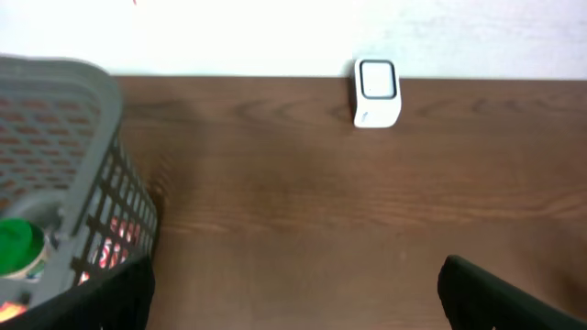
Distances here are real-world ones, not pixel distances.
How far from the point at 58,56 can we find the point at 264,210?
53.2 centimetres

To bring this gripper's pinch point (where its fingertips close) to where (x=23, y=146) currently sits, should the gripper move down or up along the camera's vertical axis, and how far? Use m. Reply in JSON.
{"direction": "up", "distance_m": 0.058}

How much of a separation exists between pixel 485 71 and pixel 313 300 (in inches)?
25.42

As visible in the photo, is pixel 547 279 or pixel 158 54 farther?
pixel 158 54

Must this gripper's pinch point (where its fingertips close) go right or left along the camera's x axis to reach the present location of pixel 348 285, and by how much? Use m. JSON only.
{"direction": "right", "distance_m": 0.084}

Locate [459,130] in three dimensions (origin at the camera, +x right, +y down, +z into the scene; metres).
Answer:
(0.349, -0.074, 0.630)

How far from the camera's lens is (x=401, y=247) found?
49.9cm

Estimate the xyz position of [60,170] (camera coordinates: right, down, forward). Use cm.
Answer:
(-33.7, 0.7, 42.3)

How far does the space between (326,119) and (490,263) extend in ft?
1.280

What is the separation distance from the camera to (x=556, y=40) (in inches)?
24.63

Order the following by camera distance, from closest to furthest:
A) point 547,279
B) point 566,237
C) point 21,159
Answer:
point 21,159 < point 547,279 < point 566,237

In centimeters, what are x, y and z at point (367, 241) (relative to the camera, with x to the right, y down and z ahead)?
(12.0, 12.8, 50.1)

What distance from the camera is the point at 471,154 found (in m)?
0.603

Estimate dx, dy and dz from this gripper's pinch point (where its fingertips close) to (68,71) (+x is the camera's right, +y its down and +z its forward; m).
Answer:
(-0.230, -0.129, 0.204)

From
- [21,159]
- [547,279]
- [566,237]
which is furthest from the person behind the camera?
[566,237]

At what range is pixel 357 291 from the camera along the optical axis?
1.515ft

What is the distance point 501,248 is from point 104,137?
0.607m

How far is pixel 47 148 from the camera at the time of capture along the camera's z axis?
37.8cm

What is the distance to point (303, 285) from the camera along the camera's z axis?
0.460m

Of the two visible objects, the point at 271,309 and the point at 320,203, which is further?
the point at 320,203

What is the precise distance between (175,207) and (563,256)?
675 millimetres

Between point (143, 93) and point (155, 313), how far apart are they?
0.425 meters

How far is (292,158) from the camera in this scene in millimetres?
568

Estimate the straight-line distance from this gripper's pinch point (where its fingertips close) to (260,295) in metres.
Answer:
0.393

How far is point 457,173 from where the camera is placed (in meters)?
0.578

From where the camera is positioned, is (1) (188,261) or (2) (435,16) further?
(2) (435,16)

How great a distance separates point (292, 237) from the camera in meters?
0.494
